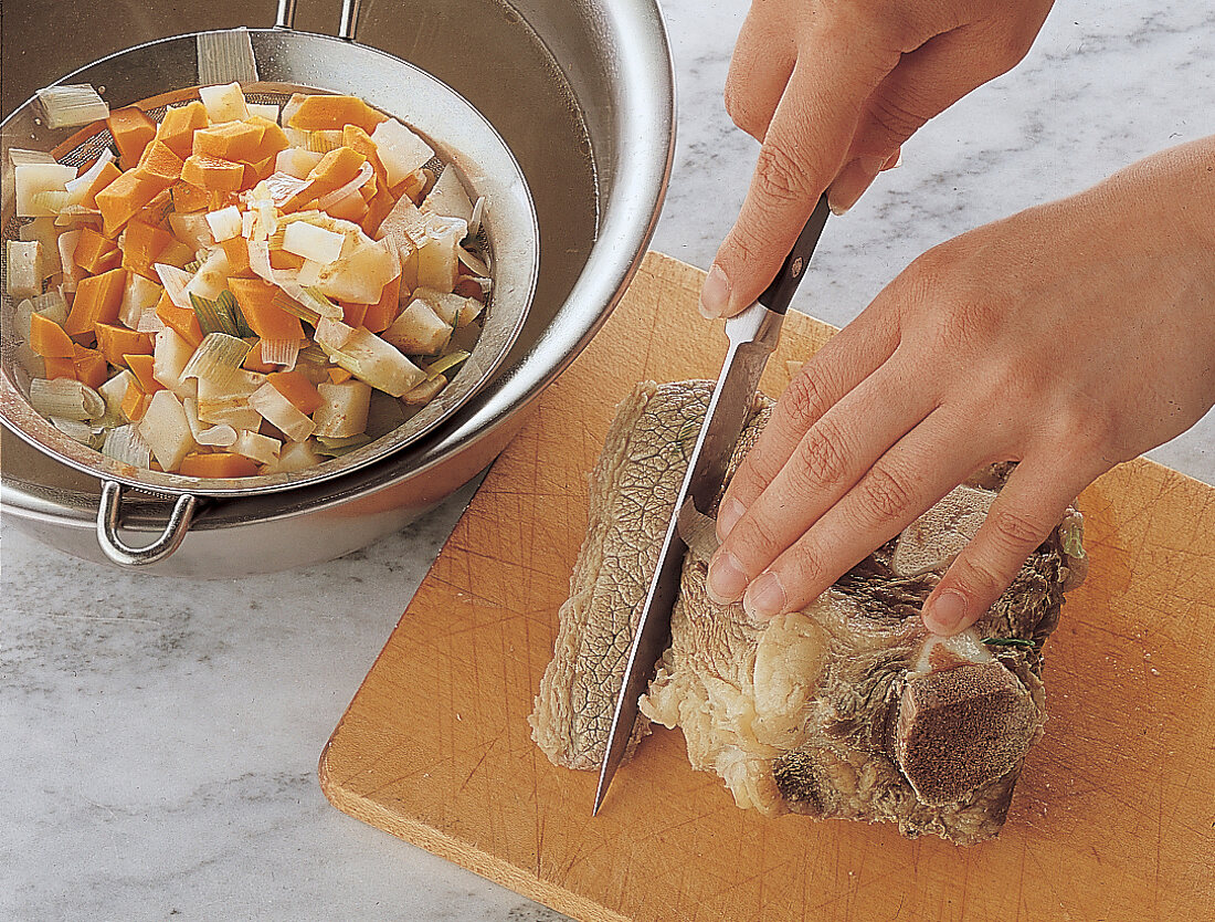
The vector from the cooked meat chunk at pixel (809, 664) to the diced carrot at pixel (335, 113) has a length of 266mm.
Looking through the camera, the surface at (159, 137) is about 618mm away.
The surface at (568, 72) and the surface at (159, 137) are 149mm apart.
